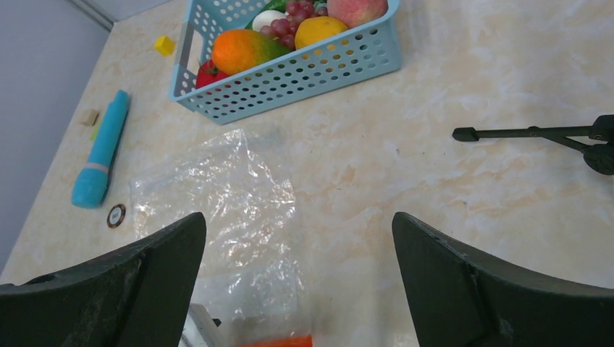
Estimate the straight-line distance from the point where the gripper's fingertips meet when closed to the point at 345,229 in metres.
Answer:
0.18

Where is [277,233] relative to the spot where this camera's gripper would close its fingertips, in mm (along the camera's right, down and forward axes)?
(-30, 46, 206)

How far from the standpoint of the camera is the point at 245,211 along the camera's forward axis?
1.269 feet

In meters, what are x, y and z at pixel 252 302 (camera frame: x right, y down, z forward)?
(-0.059, 0.138, 0.338)

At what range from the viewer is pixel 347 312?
291mm

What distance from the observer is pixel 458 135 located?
0.29 meters

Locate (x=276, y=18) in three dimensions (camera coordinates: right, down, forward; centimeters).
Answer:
(-4.2, -21.9, 43.3)

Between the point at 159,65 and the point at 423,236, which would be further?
the point at 159,65

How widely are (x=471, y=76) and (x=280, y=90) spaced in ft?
0.70

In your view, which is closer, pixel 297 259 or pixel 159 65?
pixel 297 259

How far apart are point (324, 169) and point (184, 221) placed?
0.803 ft

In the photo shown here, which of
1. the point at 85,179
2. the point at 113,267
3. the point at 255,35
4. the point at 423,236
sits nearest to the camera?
the point at 113,267

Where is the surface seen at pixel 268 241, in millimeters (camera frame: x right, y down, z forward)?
(-44, 75, 356)

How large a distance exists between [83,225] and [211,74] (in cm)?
35.5

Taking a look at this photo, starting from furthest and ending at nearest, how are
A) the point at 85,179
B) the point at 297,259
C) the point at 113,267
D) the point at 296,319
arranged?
1. the point at 85,179
2. the point at 297,259
3. the point at 296,319
4. the point at 113,267

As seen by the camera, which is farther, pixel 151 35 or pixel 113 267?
pixel 151 35

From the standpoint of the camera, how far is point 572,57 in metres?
0.28

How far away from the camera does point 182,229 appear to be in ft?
0.39

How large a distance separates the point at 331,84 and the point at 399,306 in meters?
0.26

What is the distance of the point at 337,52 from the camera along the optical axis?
0.33 metres

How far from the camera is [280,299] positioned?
32.5 cm

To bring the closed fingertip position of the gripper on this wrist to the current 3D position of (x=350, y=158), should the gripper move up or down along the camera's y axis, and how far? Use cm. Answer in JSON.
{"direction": "up", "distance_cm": 3.9}

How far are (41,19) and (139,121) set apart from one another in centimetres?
41.6

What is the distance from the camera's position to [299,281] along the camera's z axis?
323 millimetres

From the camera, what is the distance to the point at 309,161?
0.37 m

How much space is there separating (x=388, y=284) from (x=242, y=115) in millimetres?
290

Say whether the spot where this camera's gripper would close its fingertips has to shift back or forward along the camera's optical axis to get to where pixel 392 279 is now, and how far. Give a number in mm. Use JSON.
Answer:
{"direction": "forward", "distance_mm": 135}
